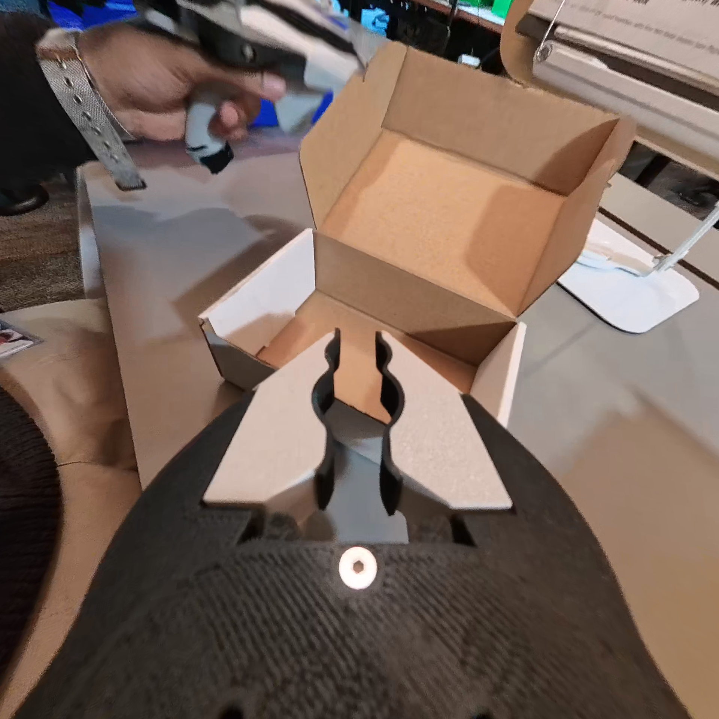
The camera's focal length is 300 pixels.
> I'm checking: pixel <638, 615> further than 3 in from the camera?
Yep.
> What's the spatial distance between pixel <560, 173> and pixel <359, 149>?
A straight line from pixel <560, 173> to pixel <359, 149> would be 6 in long.
> how far pixel <502, 190> from pixel <40, 91>
The Euclidean distance from pixel <502, 190> to pixel <40, 91> measures 12 in.
